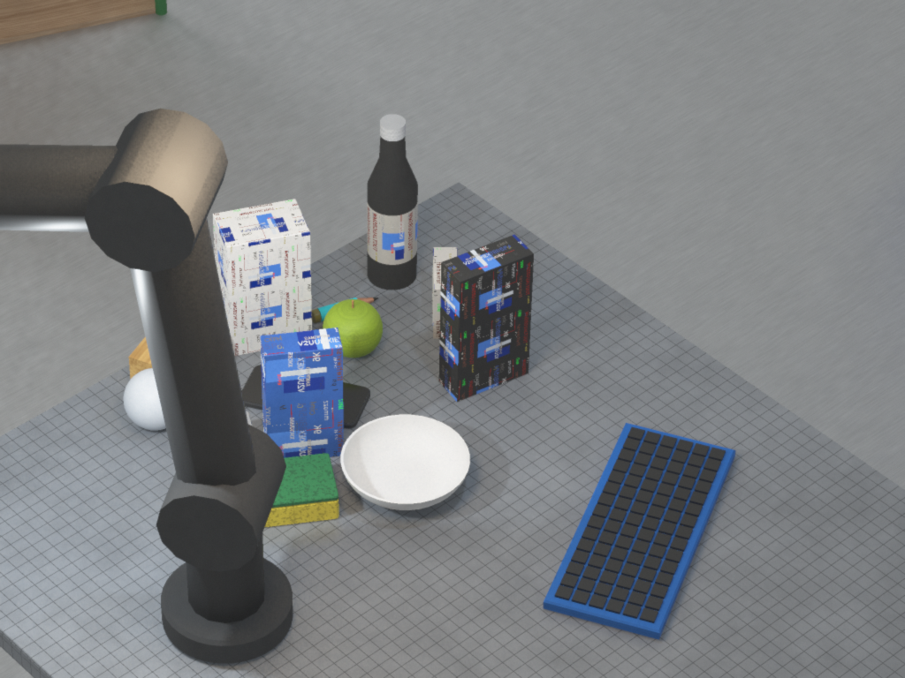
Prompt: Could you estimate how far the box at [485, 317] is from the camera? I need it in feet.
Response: 11.1 feet.

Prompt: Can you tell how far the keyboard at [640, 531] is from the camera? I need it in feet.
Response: 10.7 feet.

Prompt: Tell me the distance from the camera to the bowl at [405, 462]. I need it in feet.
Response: 11.0 feet.

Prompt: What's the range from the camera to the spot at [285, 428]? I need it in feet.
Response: 10.9 feet.

